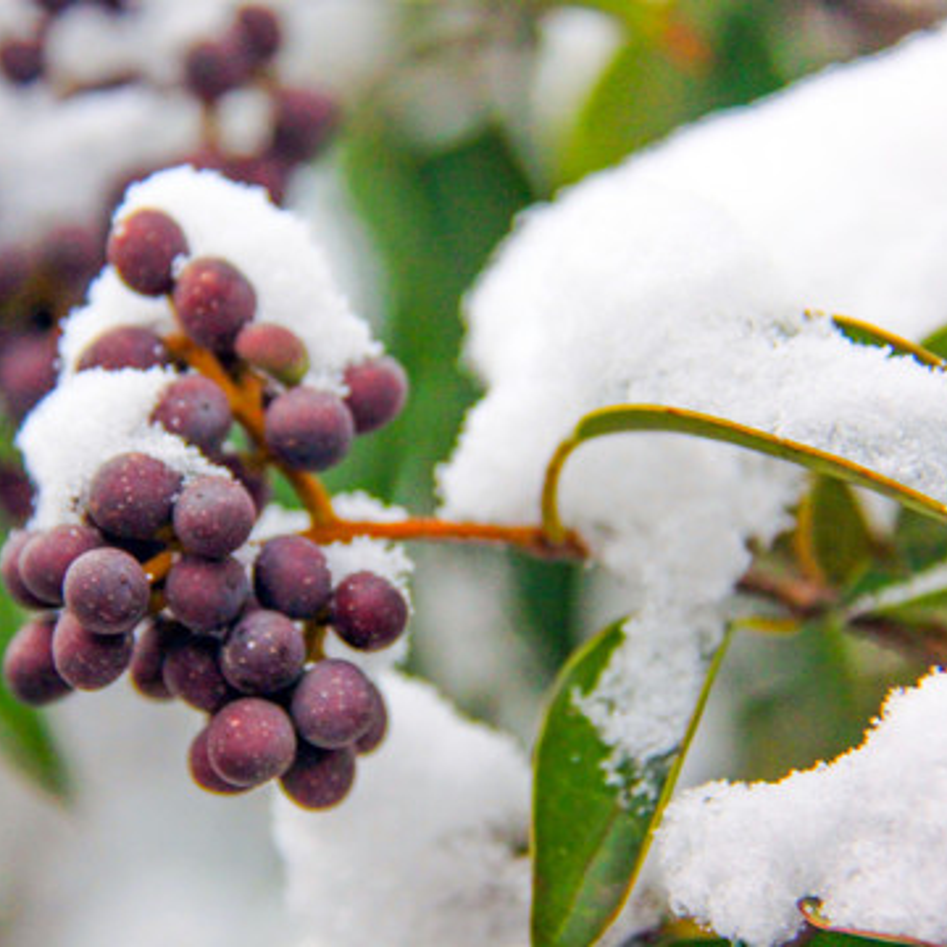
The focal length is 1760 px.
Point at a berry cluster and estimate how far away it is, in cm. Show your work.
Location: (201, 551)
Endpoints: (164, 214), (238, 787)
Apparent size = √((238 - 164)² + (787 - 214)²) = 578 px
True size ≈ 4.9 cm
Depth = focal length × true size / apparent size = 1760 × 4.9 / 578 = 14.9 cm
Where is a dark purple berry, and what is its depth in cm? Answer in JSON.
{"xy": [214, 303], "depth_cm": 15.4}
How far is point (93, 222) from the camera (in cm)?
22.9
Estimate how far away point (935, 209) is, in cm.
19.4
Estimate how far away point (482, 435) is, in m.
0.172
